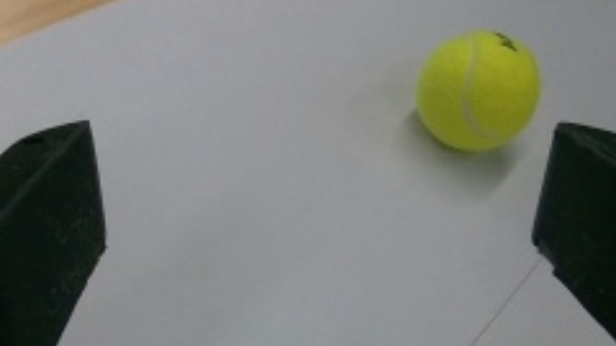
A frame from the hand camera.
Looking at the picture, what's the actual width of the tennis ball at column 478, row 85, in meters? approximately 0.063 m
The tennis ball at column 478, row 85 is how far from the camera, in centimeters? approximately 28.6 cm
